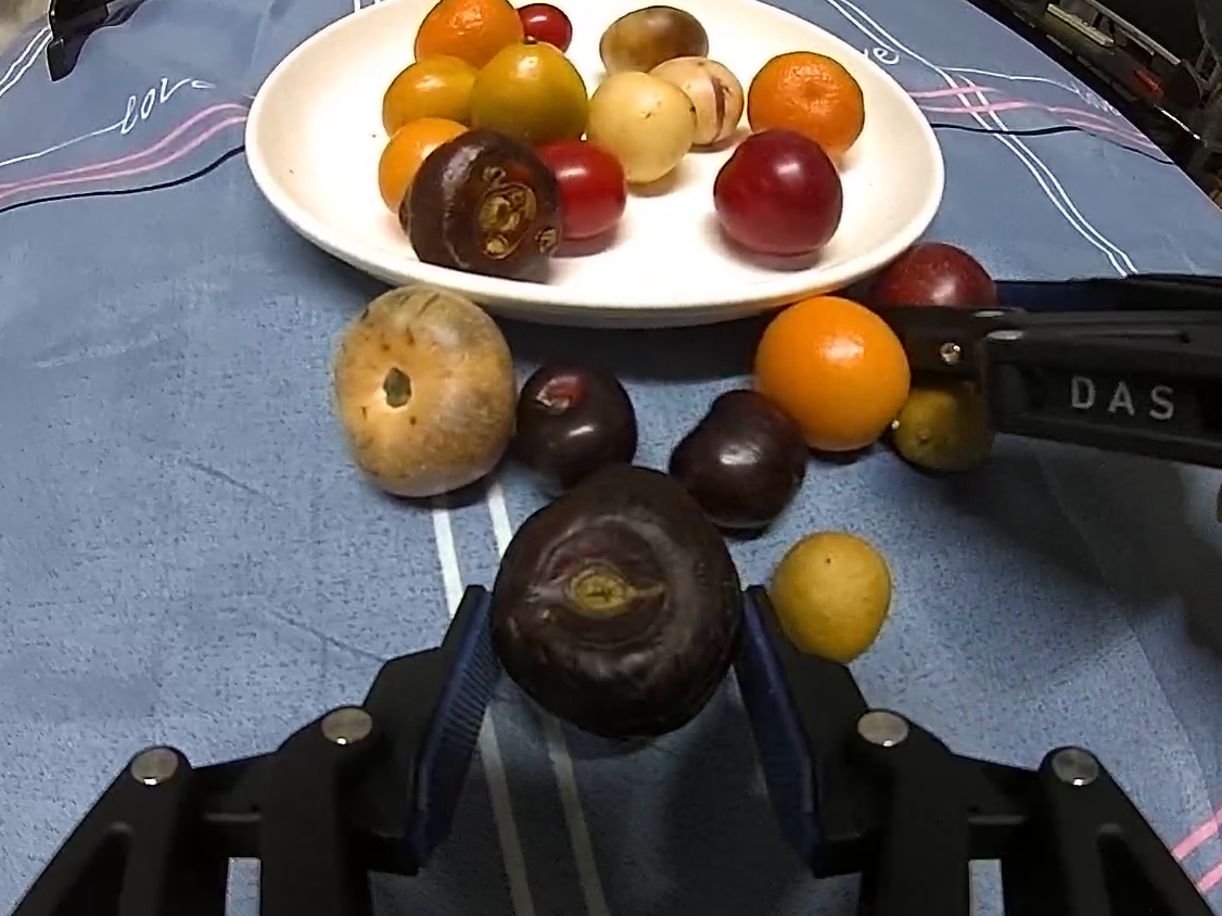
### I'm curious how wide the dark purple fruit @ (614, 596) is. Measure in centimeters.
4.3 cm.

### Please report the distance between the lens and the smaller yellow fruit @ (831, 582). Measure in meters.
0.126 m.

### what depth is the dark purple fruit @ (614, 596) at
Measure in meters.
0.108 m.

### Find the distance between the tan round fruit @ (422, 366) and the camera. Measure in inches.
5.3 in.

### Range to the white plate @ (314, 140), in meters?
0.213 m.

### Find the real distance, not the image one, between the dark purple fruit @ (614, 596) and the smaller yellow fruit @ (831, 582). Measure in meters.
0.047 m.

